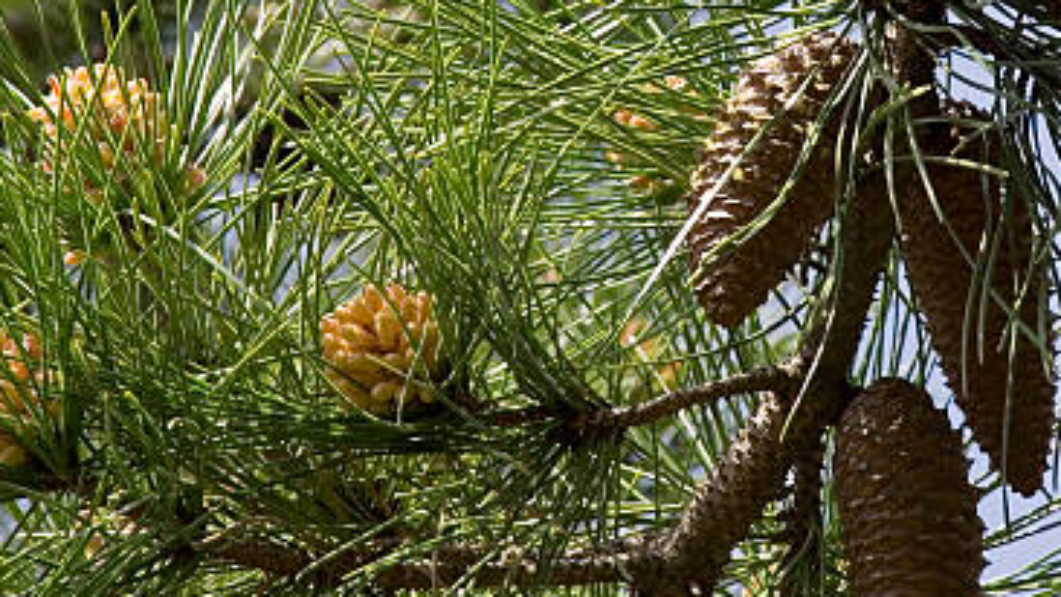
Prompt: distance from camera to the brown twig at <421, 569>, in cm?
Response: The brown twig at <421, 569> sits about 102.7 cm away.

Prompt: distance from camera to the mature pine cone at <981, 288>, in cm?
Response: The mature pine cone at <981, 288> sits about 95.3 cm away.

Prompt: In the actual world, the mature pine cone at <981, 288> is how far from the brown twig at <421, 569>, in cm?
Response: It comes to 17.9 cm.

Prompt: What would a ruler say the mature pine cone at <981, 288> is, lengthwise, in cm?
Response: Best guess, 9.6 cm.

